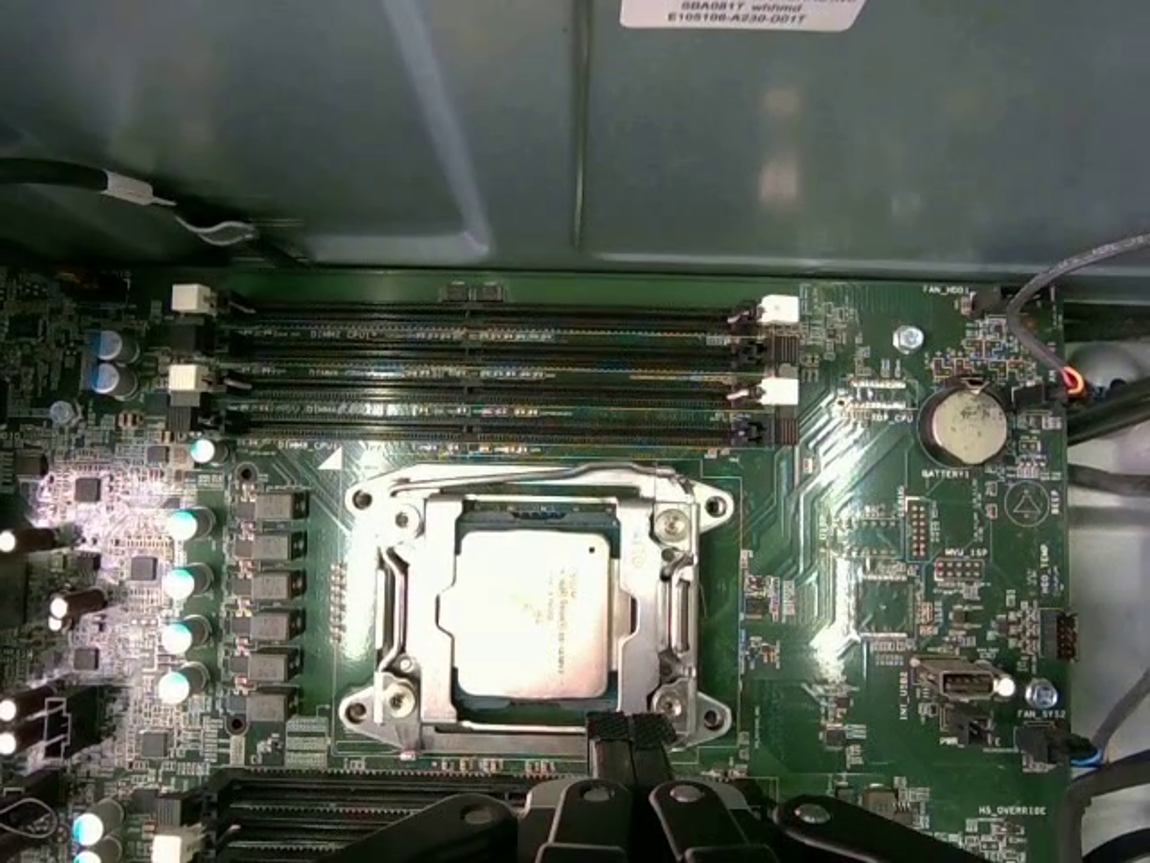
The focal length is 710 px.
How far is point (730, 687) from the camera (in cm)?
18.8
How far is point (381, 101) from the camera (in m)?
0.118
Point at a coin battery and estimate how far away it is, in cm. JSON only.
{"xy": [965, 430], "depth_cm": 18.6}
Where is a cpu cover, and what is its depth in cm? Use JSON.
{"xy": [669, 603], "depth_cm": 18.3}
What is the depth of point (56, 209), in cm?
16.0
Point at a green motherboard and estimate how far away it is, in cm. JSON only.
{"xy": [863, 542], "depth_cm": 19.0}
